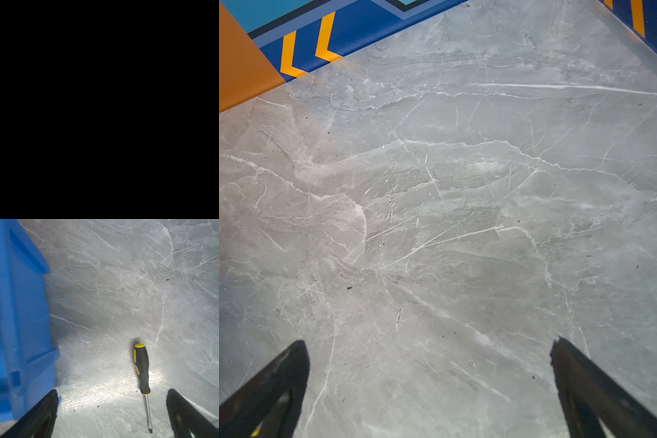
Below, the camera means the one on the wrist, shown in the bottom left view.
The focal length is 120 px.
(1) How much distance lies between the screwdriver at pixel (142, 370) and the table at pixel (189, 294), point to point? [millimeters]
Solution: Approximately 170 mm.
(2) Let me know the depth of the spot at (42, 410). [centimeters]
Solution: Approximately 7.6 cm.
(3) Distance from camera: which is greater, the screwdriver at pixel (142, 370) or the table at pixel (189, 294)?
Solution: The table.
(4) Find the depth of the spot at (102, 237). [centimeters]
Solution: Approximately 22.5 cm.
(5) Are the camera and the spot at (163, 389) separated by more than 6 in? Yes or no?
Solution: Yes.
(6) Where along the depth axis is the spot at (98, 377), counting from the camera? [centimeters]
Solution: Approximately 22.3 cm.
